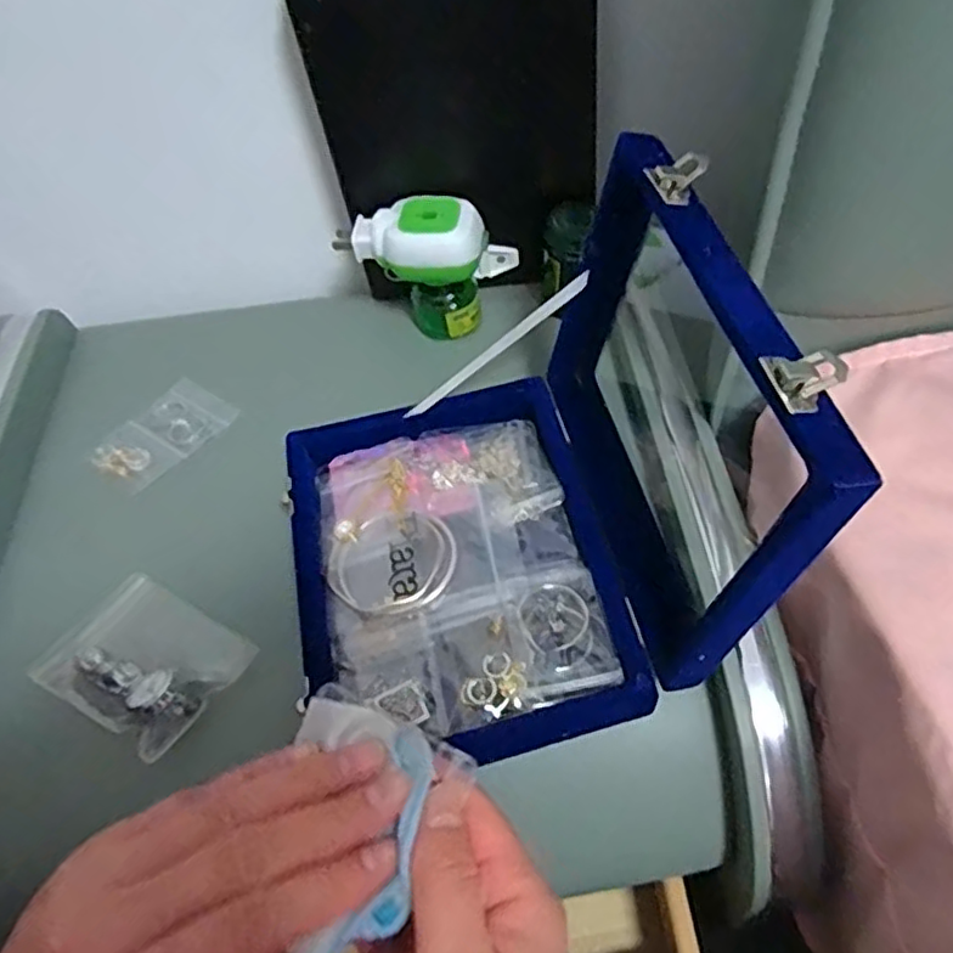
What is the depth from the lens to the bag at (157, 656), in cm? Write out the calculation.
Opposite edges: (72, 630), (198, 719)
Real span across the line of sight ≈ 7.8 cm
Span in pixels = √((198 − 72)² + (719 − 630)²) = 154 px
Focal length ≈ 730 px
Distance from the camera = focal length × real span / span in pixels = 730 × 7.8 / 154 = 37.0 cm
